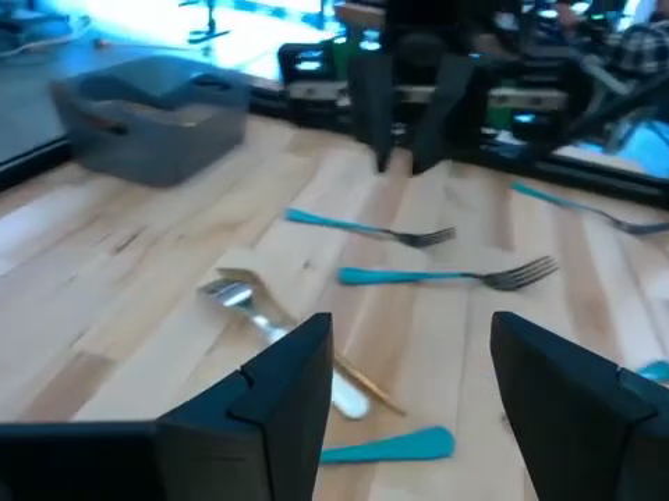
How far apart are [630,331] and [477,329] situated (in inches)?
5.75

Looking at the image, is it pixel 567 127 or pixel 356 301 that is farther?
pixel 356 301

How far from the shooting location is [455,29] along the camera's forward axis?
27.3 centimetres

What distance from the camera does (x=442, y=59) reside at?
25.4cm

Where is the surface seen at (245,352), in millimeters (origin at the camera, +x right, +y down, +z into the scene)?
(-61, 71, 320)

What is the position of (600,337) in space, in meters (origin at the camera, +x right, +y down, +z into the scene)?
(0.227, 0.074, 0.365)

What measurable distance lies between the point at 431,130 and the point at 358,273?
0.192 metres

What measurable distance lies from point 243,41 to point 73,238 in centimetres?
374.8

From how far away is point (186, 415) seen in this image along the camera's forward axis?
0.062 m

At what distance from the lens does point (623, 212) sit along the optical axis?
0.567 meters

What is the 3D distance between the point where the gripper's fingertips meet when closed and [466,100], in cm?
18.2

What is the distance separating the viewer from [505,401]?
95 millimetres

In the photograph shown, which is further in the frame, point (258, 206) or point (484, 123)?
point (258, 206)

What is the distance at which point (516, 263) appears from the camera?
1.455ft

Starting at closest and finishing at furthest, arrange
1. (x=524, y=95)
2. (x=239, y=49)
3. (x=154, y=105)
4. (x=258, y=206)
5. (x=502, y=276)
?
(x=524, y=95) < (x=502, y=276) < (x=258, y=206) < (x=154, y=105) < (x=239, y=49)

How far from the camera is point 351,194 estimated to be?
20.65 inches

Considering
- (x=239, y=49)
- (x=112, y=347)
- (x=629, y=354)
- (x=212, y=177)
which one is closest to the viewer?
(x=112, y=347)

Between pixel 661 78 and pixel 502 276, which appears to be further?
pixel 661 78

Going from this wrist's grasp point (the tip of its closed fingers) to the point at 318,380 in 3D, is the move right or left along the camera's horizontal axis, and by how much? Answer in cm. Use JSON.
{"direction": "left", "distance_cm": 2.2}

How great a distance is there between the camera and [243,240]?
0.430m

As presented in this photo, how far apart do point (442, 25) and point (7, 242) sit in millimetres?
377

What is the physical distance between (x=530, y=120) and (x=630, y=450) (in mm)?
259

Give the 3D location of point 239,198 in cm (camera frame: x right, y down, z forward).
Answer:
(-10.0, -5.5, 48.8)

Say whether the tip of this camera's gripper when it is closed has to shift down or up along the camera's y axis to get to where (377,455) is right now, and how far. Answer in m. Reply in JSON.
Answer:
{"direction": "down", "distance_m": 0.100}

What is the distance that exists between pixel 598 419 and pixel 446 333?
29.9 centimetres

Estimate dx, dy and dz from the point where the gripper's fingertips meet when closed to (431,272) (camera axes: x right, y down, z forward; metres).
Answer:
(0.072, 0.000, 0.310)

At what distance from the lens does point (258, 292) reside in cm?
35.8
